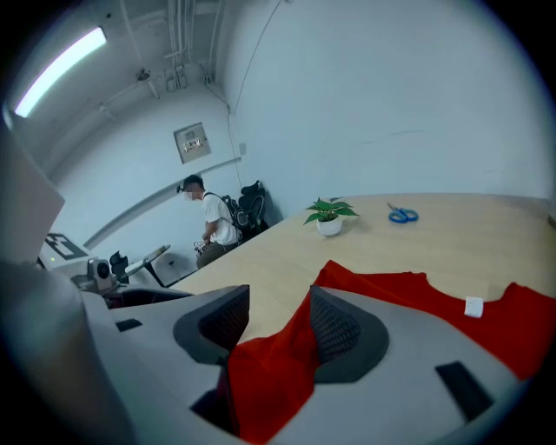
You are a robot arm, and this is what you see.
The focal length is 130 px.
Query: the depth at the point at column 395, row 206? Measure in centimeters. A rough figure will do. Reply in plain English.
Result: Looking through the camera, the point at column 395, row 206 is about 31 cm away.
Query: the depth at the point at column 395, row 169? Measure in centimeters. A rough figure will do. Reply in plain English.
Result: Looking through the camera, the point at column 395, row 169 is about 42 cm away.
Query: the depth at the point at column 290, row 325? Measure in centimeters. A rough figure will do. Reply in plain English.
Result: Looking through the camera, the point at column 290, row 325 is about 13 cm away.
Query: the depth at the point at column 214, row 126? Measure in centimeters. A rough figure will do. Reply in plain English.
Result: Looking through the camera, the point at column 214, row 126 is about 163 cm away.
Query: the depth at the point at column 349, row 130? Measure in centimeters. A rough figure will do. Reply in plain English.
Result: Looking through the camera, the point at column 349, row 130 is about 52 cm away.
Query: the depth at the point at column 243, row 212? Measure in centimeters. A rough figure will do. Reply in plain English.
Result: Looking through the camera, the point at column 243, row 212 is about 135 cm away.
